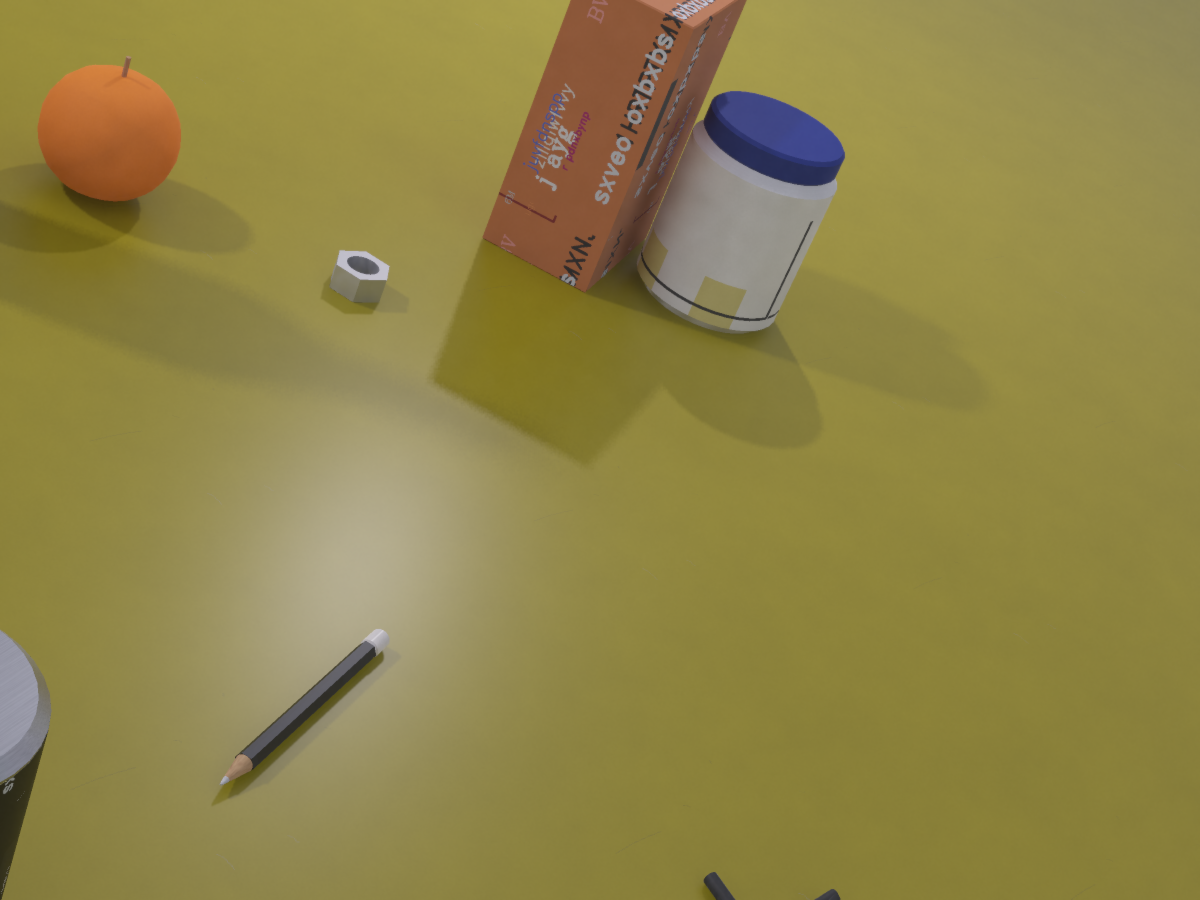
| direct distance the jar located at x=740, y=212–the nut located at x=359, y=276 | 8 inches |
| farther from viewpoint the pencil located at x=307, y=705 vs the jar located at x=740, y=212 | The jar |
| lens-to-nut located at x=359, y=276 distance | 37 inches |
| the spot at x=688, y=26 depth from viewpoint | 37 inches |
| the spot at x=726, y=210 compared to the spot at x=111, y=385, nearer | The spot at x=111, y=385 |
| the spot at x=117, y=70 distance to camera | 36 inches |
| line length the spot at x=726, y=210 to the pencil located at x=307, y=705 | 17 inches |
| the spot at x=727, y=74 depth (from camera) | 55 inches |
